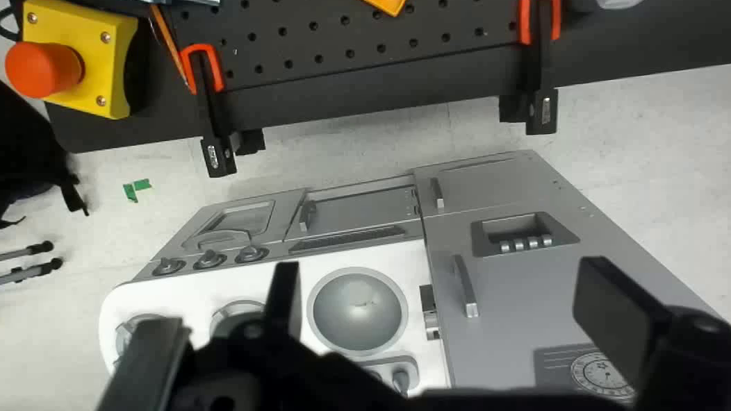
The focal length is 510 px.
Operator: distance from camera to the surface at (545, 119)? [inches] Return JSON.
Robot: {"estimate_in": 15.9}
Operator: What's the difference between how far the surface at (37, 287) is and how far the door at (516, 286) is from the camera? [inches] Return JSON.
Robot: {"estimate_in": 30.1}
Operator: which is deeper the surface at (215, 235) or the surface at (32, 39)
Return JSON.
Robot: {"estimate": "surface at (215, 235)"}
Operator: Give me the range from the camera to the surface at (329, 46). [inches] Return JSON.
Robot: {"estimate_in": 16.5}
